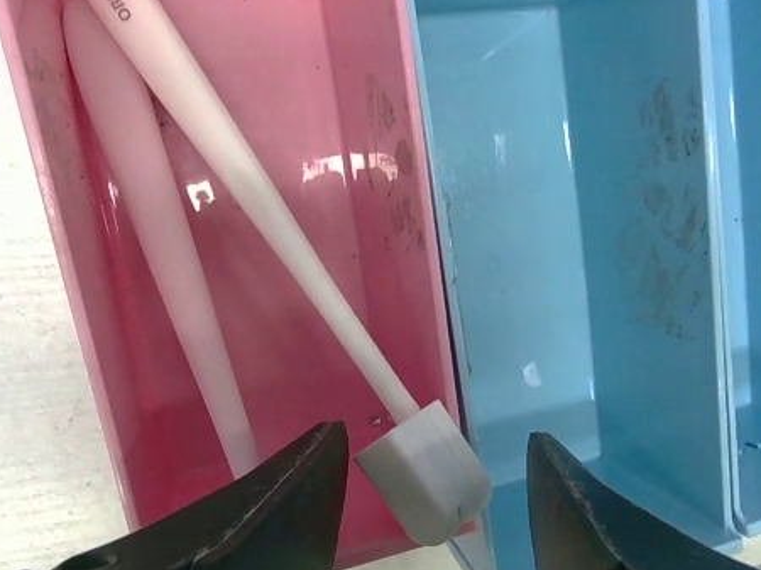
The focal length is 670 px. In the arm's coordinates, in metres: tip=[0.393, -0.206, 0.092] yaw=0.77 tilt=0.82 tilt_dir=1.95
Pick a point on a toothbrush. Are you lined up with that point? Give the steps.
Toothbrush: at (423, 467)
Where the gripper would land, going straight down: (434, 442)
Error right in the picture ≈ -0.005 m
Error up in the picture ≈ -0.004 m
Picture right, in the arm's axes = (cos(yaw), sin(yaw)) = (cos(0.77), sin(0.77)) = (0.718, 0.696)
Picture up, in the arm's axes = (-sin(yaw), cos(yaw)) = (-0.696, 0.718)
Move = error right × picture right + error up × picture up = -0.005 × (0.718, 0.696) + (-0.004) × (-0.696, 0.718) = (-0.001, -0.006) m
New position = tip + move = (0.393, -0.206) + (-0.001, -0.006) = (0.392, -0.212) m
Distance to move = √((-0.001)² + (-0.006)²) = 0.006 m
Lined up (within 0.02 m)? 0.006 < 0.02, so yes
